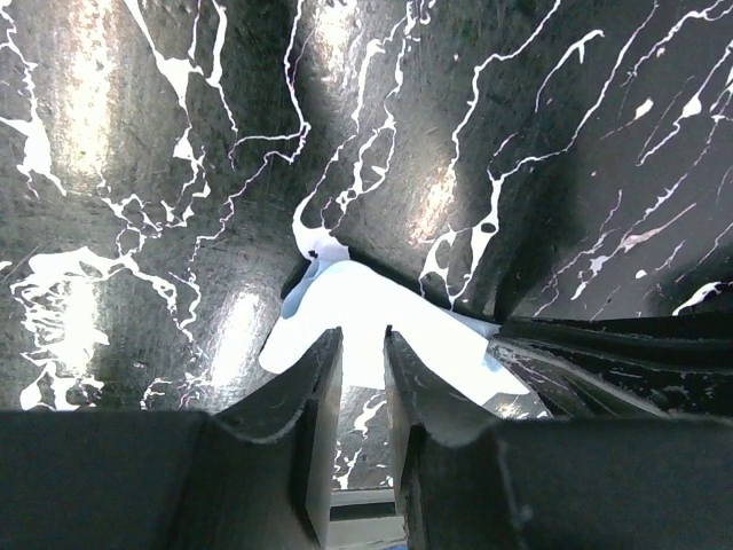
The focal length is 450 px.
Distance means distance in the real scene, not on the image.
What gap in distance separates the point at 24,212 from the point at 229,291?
64mm

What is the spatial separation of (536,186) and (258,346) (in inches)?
4.91

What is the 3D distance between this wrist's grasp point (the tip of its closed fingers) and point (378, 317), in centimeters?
3.5

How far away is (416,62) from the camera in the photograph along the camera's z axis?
4.92 inches

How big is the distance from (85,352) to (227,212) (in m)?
0.08

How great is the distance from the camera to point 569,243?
0.19 metres

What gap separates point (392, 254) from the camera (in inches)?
6.62

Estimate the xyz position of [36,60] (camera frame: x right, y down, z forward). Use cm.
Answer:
(-7.8, -5.1, 10.3)

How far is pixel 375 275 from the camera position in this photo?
17.0 cm

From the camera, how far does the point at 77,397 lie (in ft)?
0.58

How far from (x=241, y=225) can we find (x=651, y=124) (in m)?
0.15

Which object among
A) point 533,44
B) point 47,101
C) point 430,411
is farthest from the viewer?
point 533,44

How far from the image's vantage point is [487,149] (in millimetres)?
149

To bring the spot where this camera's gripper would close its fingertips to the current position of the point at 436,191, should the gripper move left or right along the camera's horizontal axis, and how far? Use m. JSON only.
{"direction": "right", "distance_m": 0.026}

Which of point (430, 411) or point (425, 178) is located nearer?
point (430, 411)

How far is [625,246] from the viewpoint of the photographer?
0.651 feet

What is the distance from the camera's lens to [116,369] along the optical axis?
171mm

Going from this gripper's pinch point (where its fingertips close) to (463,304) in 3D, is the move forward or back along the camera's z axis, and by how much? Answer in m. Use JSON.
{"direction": "forward", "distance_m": 0.047}

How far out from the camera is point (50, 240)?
0.13 meters

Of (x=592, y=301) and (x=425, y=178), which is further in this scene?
(x=592, y=301)

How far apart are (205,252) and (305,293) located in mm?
39

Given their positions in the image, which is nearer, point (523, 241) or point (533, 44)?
point (533, 44)

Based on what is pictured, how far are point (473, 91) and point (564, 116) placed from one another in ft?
0.12

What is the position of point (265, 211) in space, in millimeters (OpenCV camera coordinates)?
(-33, -22, 143)

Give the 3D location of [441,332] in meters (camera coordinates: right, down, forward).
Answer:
(0.033, 0.024, 0.199)

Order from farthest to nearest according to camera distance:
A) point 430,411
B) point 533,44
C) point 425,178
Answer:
point 425,178 → point 533,44 → point 430,411

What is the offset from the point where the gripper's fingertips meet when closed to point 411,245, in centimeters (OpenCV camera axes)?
(1.8, -3.2, 1.8)
